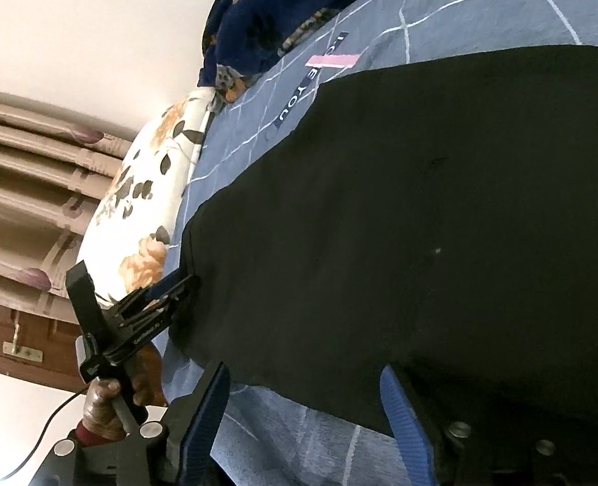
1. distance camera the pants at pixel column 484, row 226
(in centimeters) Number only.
10.9
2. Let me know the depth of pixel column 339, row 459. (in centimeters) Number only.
12.8
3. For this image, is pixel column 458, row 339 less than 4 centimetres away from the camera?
no
